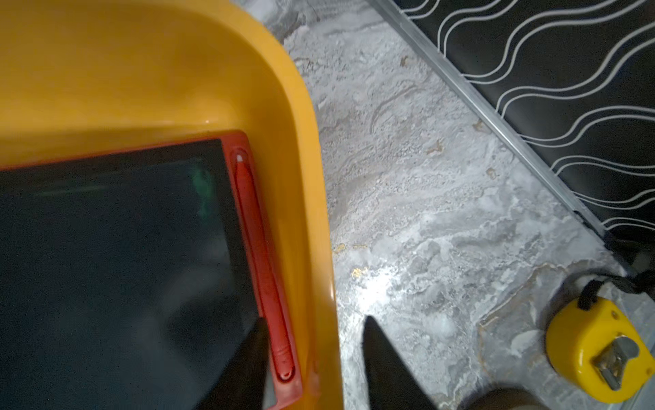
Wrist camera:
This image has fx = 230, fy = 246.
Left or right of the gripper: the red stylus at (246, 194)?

Left

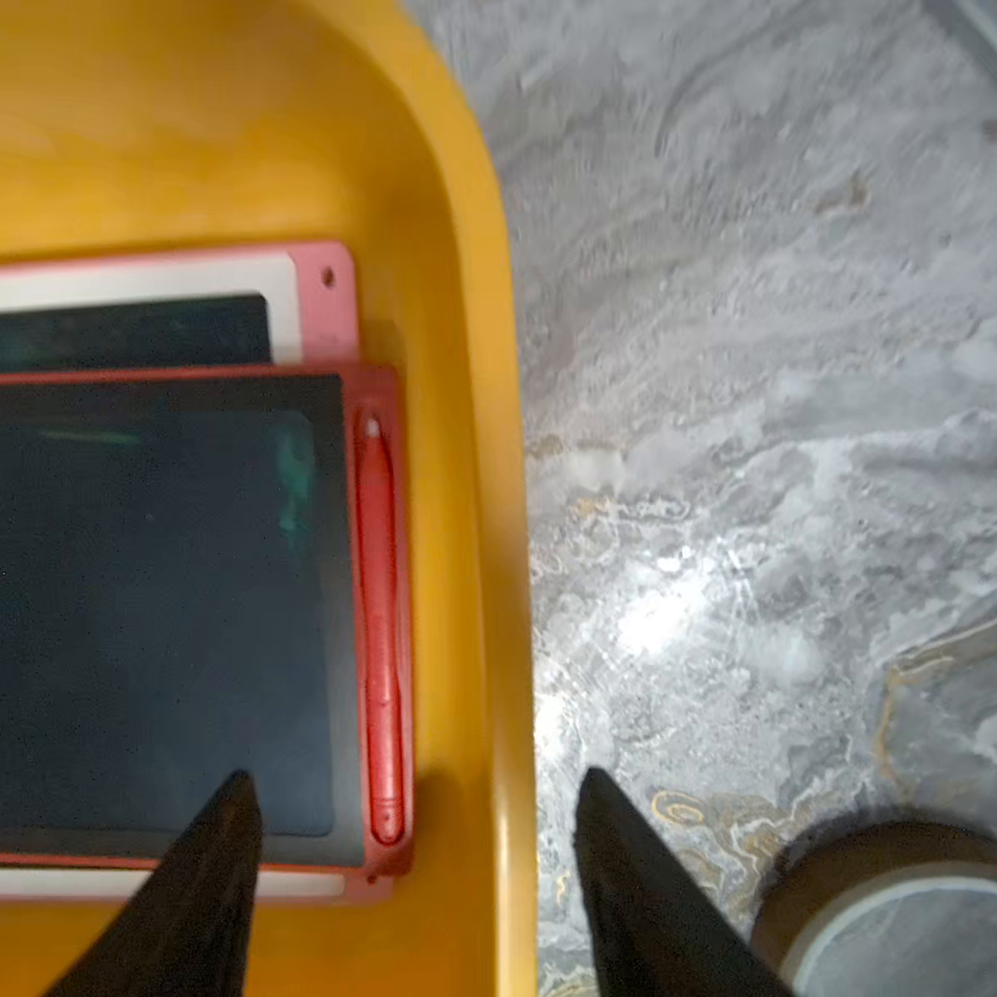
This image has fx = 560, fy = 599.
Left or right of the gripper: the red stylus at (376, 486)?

Left

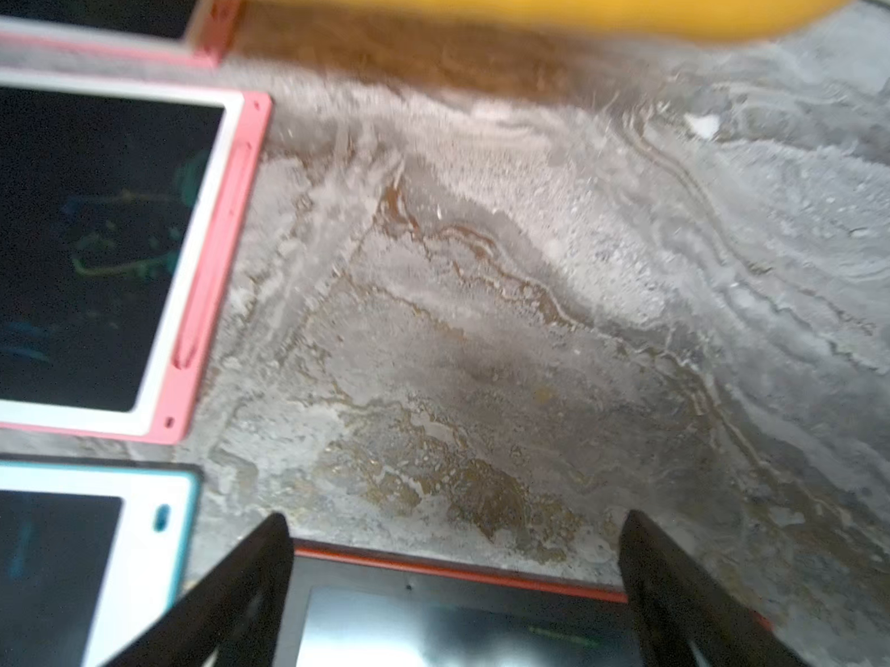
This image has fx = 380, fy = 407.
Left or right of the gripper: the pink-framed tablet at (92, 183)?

Left

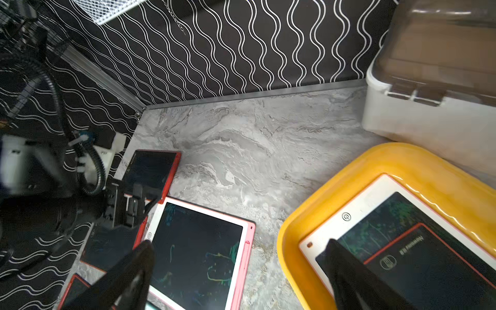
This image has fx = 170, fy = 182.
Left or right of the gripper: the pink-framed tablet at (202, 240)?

Left

